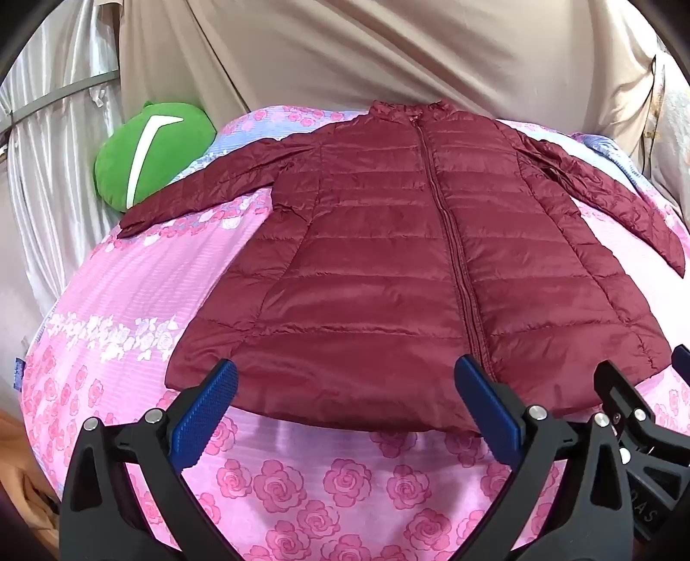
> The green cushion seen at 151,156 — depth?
Approximately 0.468 m
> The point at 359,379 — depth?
Approximately 0.149 m
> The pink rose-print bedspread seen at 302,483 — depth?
Approximately 0.138 m
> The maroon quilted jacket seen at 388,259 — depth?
Approximately 0.241 m
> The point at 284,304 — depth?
Approximately 0.210 m
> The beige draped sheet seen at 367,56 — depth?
Approximately 0.440 m
